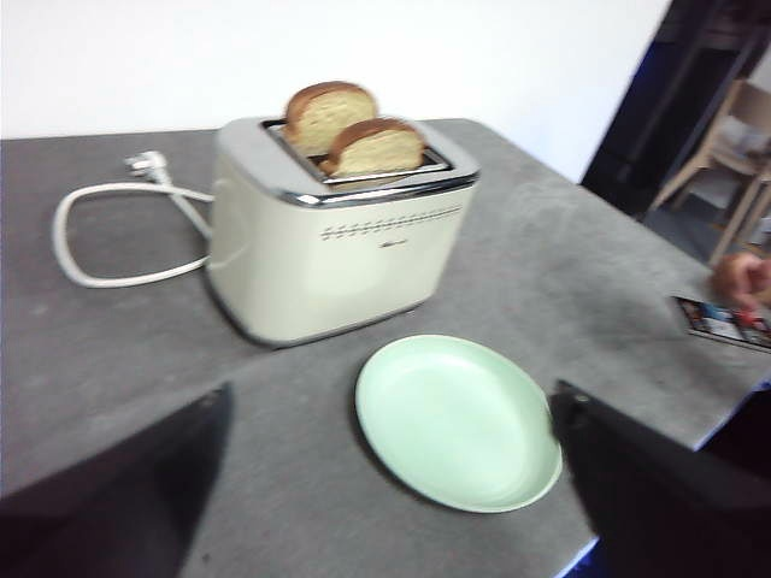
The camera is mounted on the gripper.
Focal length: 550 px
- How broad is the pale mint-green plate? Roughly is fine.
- around 8 inches
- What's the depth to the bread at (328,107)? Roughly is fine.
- around 20 inches
